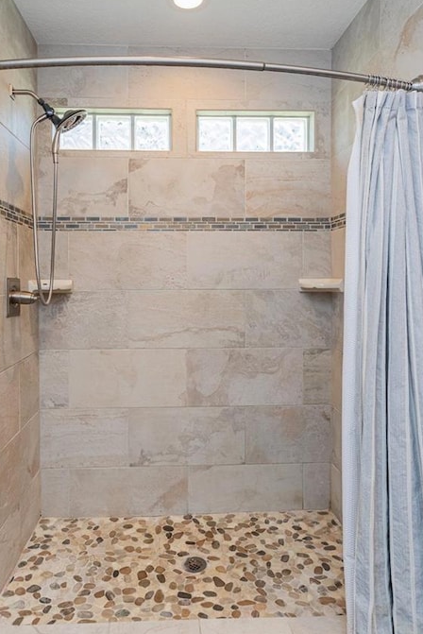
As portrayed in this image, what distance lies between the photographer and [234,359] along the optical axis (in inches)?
94.6

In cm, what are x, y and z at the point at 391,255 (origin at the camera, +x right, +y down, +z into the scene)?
(57, -20, 148)

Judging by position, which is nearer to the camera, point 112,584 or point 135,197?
point 112,584

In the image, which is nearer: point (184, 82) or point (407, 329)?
point (407, 329)

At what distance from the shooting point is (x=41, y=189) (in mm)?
2223

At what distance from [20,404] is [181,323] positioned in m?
0.85

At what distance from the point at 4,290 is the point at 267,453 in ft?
5.07

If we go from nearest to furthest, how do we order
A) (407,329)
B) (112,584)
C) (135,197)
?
1. (407,329)
2. (112,584)
3. (135,197)

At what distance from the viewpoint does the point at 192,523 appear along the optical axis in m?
2.39

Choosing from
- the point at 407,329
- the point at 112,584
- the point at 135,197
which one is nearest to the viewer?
the point at 407,329

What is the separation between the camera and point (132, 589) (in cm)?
189

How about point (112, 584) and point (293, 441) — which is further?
point (293, 441)

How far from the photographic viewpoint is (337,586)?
6.44 ft

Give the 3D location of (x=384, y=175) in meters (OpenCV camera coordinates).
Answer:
(0.56, -0.46, 1.48)

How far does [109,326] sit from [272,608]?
54.0 inches

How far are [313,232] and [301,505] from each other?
1.43 m

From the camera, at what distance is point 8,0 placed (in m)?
1.74

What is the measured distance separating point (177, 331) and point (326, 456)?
3.37 ft

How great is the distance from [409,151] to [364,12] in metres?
0.92

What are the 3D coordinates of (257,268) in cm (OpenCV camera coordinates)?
(23, -26, 237)

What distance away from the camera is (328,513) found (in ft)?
8.28

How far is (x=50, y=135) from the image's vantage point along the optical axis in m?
2.19

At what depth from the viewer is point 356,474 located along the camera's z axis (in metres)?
1.51
